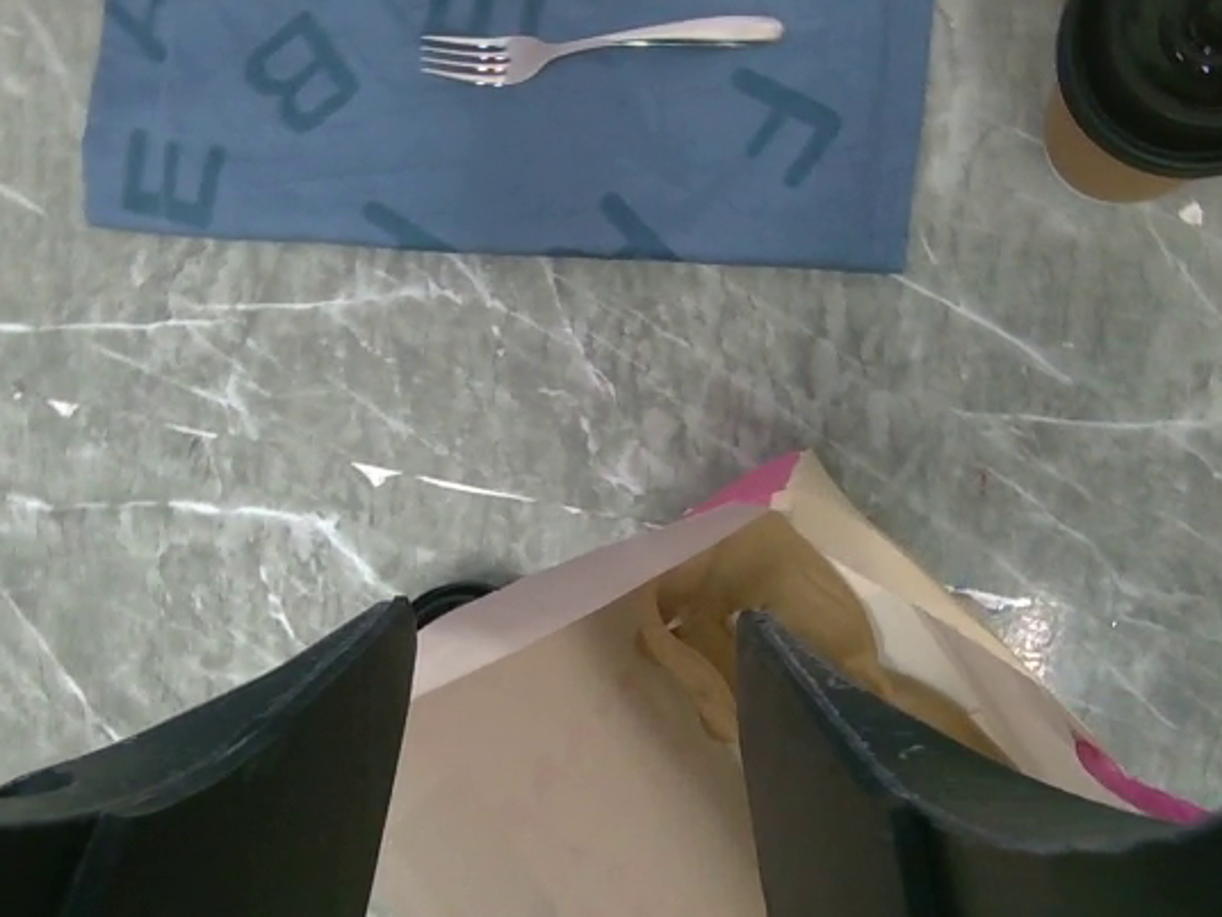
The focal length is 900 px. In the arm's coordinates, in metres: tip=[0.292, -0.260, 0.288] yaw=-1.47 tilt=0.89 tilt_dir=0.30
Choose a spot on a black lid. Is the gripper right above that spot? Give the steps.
Black lid: at (1195, 74)
Going straight down, the gripper lands at: (742, 553)
Gap right in the picture ≈ 0.148 m
Gap up in the picture ≈ 0.156 m
Picture right, in the arm's axes = (cos(yaw), sin(yaw)) = (cos(-1.47), sin(-1.47)) = (0.101, -0.995)
Picture up, in the arm's axes = (-sin(yaw), cos(yaw)) = (0.995, 0.101)
Move = gap right × picture right + gap up × picture up = 0.148 × (0.101, -0.995) + 0.156 × (0.995, 0.101) = (0.170, -0.132) m
Goal = tip + move = (0.292, -0.260) + (0.170, -0.132) = (0.462, -0.392) m
Distance to move = √(0.170² + (-0.132)²) = 0.215 m
Lined up (within 0.02 m)? 0.215 ≥ 0.02, so no
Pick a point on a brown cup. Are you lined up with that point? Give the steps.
Brown cup: at (1100, 176)
Going straight down, the gripper lands at: (742, 553)
Gap right in the picture ≈ 0.139 m
Gap up in the picture ≈ 0.149 m
Picture right, in the arm's axes = (cos(yaw), sin(yaw)) = (cos(-1.47), sin(-1.47)) = (0.101, -0.995)
Picture up, in the arm's axes = (-sin(yaw), cos(yaw)) = (0.995, 0.101)
Move = gap right × picture right + gap up × picture up = 0.139 × (0.101, -0.995) + 0.149 × (0.995, 0.101) = (0.162, -0.123) m
Goal = tip + move = (0.292, -0.260) + (0.162, -0.123) = (0.454, -0.383) m
Distance to move = √(0.162² + (-0.123)²) = 0.203 m
Lined up (within 0.02 m)? 0.203 ≥ 0.02, so no
